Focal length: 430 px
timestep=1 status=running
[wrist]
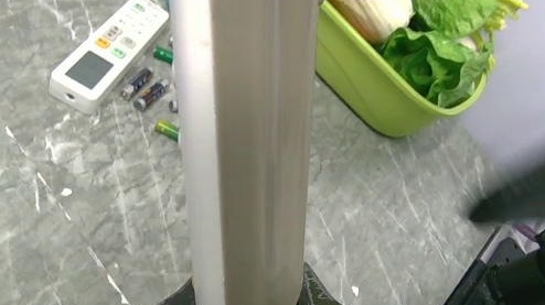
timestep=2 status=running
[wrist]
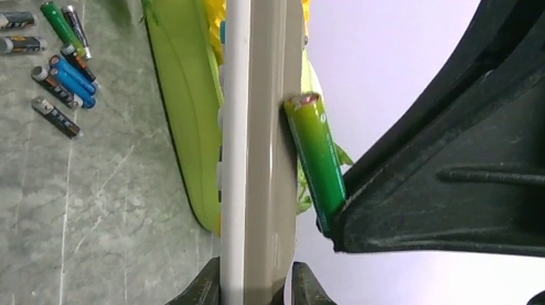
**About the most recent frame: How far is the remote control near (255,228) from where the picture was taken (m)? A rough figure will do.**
0.11

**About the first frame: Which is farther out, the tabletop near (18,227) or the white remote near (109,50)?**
white remote

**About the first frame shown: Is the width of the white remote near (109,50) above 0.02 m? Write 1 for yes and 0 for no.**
1

